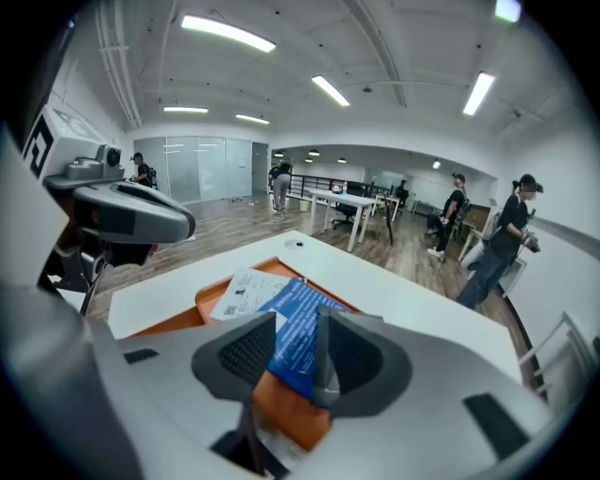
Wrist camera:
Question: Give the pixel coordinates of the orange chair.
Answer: no orange chair in view

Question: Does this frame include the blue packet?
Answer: yes

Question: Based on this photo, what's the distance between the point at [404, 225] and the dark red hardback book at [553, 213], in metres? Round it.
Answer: not in the image

